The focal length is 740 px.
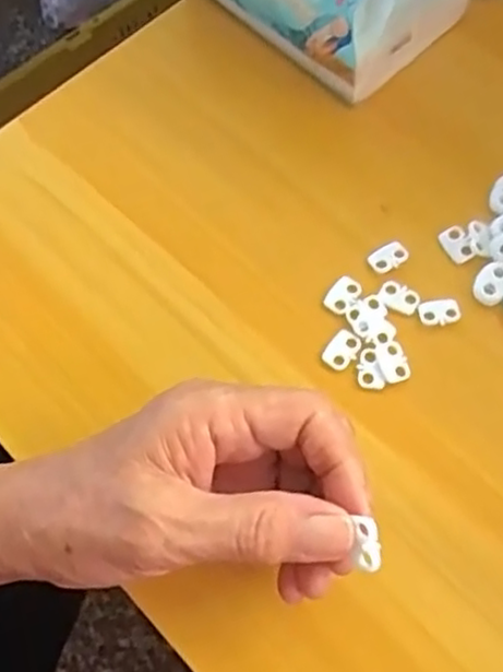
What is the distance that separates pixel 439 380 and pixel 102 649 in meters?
0.61

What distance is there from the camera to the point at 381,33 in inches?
13.74

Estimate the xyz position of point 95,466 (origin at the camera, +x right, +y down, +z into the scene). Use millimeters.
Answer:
(-54, 45, 259)

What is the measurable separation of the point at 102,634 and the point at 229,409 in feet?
2.07

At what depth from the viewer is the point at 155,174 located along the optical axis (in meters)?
0.38

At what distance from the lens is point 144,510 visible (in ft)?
0.79

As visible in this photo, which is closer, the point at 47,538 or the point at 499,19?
the point at 47,538

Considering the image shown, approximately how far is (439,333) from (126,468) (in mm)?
158

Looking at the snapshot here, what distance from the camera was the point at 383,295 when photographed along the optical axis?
13.41 inches

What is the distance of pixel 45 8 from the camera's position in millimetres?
1072

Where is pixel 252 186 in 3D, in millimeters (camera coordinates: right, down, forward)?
(1, -76, 372)

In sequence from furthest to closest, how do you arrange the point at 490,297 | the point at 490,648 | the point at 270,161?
the point at 270,161, the point at 490,297, the point at 490,648

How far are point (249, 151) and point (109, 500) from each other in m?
0.21

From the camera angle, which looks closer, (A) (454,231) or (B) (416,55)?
(A) (454,231)

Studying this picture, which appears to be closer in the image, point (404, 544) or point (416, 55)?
point (404, 544)

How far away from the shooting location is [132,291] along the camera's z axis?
0.35 m

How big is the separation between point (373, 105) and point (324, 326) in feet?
0.43

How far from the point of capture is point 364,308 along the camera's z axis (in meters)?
0.34

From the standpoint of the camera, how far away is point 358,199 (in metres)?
0.36

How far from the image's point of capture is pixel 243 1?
389 mm

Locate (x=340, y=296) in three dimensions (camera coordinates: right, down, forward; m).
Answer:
(0.042, -0.019, 0.342)

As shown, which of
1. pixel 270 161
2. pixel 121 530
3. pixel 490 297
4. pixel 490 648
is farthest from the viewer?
pixel 270 161

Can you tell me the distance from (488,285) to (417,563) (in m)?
0.13
